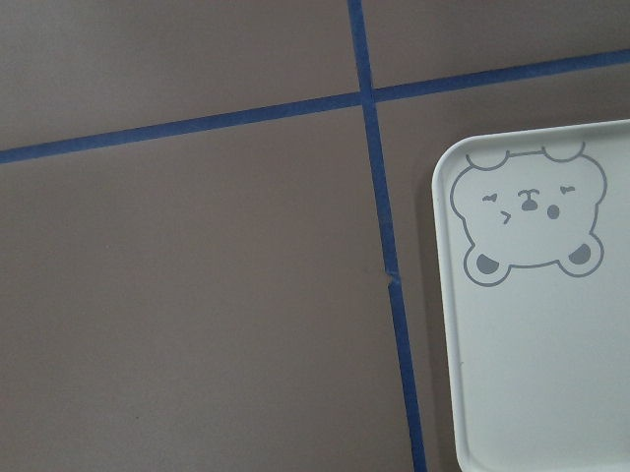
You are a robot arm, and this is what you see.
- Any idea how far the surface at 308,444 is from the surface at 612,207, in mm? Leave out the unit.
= 290
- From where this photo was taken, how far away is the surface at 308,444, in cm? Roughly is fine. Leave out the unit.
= 36
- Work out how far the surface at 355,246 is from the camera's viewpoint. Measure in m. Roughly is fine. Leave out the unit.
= 0.35
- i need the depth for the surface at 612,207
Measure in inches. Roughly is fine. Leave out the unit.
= 13
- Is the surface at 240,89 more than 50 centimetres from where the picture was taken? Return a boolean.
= false
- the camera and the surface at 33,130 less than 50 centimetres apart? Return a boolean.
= true
